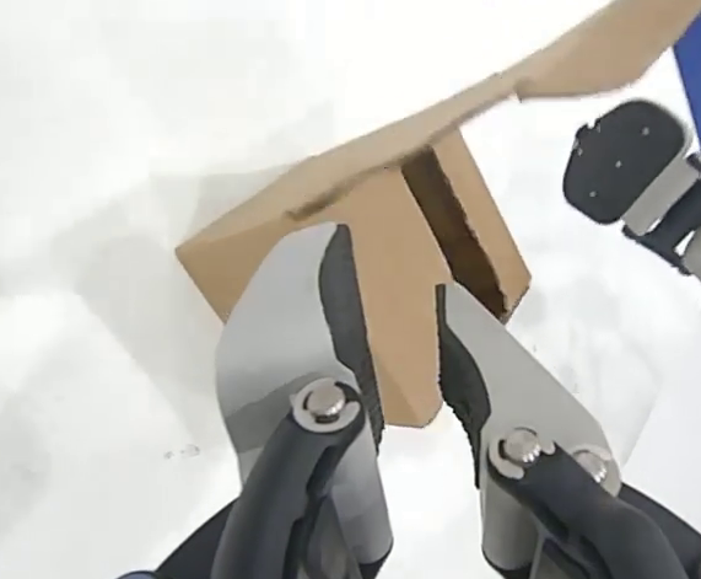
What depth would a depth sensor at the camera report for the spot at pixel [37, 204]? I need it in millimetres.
200

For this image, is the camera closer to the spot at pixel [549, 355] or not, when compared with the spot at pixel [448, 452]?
no

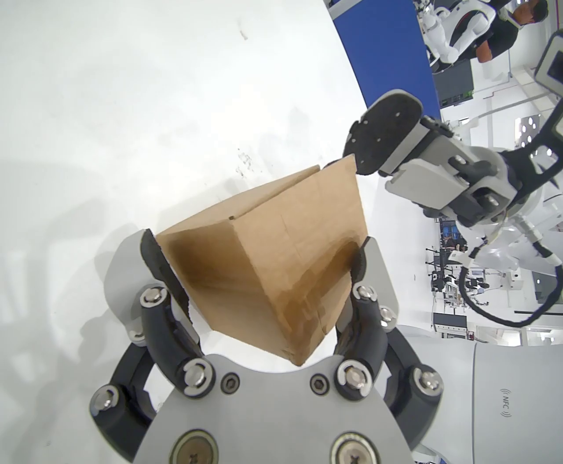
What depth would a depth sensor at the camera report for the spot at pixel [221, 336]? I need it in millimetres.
158

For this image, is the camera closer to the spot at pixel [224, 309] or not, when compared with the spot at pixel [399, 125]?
yes

